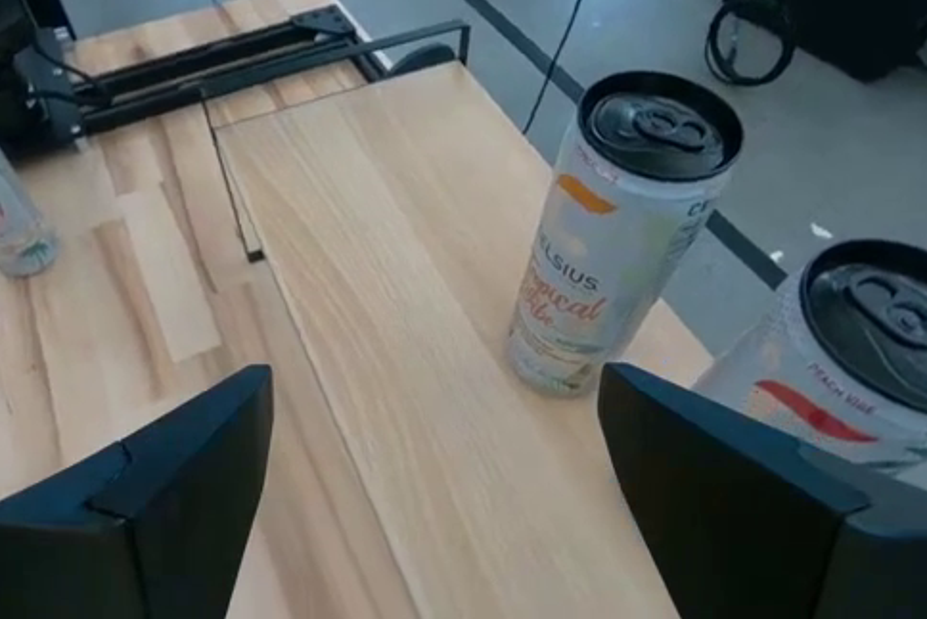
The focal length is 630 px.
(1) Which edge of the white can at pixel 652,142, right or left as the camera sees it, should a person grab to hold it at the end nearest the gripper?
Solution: Left
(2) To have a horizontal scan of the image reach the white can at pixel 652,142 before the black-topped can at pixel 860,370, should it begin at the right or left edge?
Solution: Left
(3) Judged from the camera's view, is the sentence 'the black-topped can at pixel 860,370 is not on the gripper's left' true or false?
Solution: True
